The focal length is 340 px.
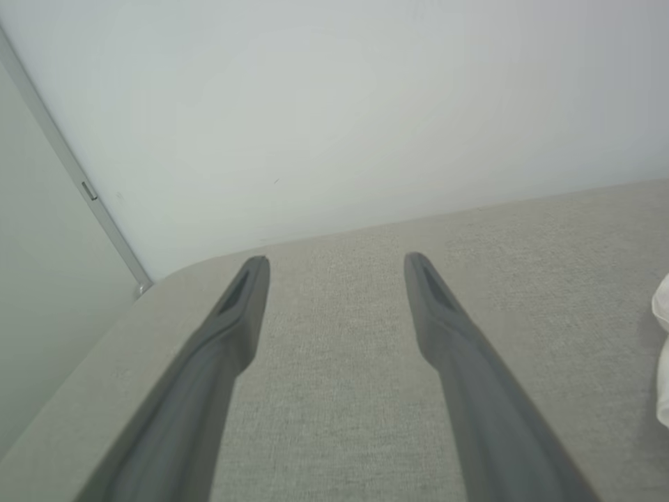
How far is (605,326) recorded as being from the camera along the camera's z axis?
22.6cm

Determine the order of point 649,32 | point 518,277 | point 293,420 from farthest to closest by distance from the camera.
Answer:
1. point 649,32
2. point 518,277
3. point 293,420

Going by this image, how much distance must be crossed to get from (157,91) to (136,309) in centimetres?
35.8

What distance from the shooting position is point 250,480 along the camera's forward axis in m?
0.21

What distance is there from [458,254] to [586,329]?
13.6 centimetres

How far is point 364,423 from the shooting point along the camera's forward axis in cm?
21.8

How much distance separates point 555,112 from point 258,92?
47.6 cm

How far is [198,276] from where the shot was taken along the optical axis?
1.540 ft

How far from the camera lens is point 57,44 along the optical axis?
1.746 feet

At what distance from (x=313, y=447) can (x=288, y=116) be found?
0.49m

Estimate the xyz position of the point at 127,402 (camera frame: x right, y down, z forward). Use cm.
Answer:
(-17.3, 12.7, 29.4)

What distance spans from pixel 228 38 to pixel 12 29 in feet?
1.15

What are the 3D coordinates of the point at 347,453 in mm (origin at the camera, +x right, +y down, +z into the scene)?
(8, 121, 205)

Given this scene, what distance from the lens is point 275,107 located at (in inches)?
21.89

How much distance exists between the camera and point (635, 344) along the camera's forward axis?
20.9 centimetres

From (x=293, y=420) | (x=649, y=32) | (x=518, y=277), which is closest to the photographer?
(x=293, y=420)

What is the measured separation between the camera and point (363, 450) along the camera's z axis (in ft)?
0.67

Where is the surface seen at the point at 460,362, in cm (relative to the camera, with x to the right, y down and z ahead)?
(2.6, 2.3, 6.9)

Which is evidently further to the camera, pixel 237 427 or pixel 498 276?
pixel 498 276

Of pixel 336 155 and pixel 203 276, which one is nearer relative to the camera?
pixel 203 276

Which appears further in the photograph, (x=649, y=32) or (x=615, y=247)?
(x=649, y=32)

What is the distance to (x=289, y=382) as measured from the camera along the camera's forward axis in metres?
0.26

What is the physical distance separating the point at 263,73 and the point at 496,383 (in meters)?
0.58
